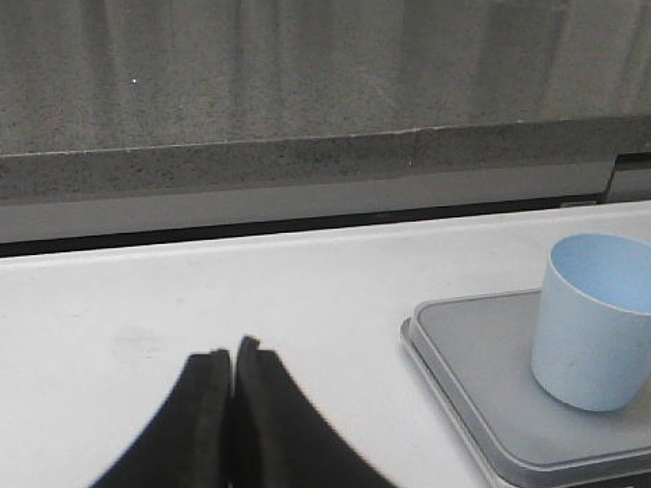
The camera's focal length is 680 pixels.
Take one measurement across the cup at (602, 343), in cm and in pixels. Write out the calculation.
Real span ~ 9.9 cm
Endpoints: (591, 410), (621, 237)
Span in pixels = sqrt((621 - 591)**2 + (410 - 237)**2) = 176 px
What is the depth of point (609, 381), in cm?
37.2
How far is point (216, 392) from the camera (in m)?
0.106
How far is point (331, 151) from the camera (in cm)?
57.9
